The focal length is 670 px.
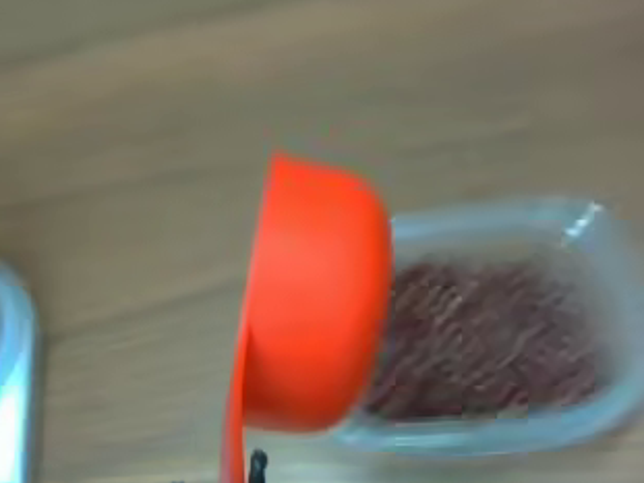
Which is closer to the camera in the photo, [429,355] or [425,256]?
[429,355]

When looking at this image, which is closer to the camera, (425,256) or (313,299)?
(313,299)

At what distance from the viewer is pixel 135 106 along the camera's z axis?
53.0cm

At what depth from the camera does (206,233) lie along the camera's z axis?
0.460 metres

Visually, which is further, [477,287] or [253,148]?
[253,148]

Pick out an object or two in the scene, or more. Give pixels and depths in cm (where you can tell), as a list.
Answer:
- small dark red-brown beans (481, 336): 34.9 cm
- clear rounded-rectangular plastic tub (630, 326)
- orange plastic measuring scoop (313, 295): 12.4 cm

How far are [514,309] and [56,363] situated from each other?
0.283 m

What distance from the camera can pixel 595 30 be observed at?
0.510m

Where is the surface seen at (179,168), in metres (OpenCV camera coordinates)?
(-0.105, -0.053, 0.491)

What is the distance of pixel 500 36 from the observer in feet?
1.700

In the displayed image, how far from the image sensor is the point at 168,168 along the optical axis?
1.616ft

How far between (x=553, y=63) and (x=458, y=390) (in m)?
0.275

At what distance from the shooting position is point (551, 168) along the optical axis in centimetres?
45.2

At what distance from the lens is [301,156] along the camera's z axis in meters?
0.483

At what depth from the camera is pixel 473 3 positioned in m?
0.540

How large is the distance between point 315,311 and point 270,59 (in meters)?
0.443

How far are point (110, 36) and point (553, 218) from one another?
15.99 inches

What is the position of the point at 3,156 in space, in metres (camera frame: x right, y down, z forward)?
(-0.256, -0.068, 0.523)
